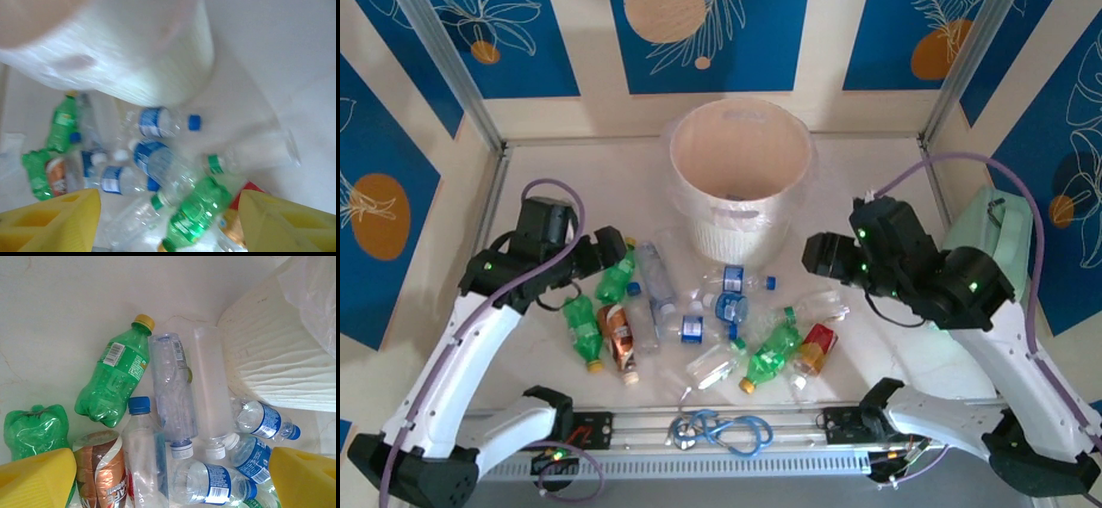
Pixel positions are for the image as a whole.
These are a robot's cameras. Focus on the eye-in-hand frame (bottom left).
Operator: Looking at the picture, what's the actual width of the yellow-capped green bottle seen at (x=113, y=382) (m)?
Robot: Looks like 0.06 m.
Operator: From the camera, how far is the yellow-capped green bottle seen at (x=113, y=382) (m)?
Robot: The camera is 0.25 m from the yellow-capped green bottle seen at (x=113, y=382).
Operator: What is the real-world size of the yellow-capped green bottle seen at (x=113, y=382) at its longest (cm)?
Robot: Approximately 16 cm.
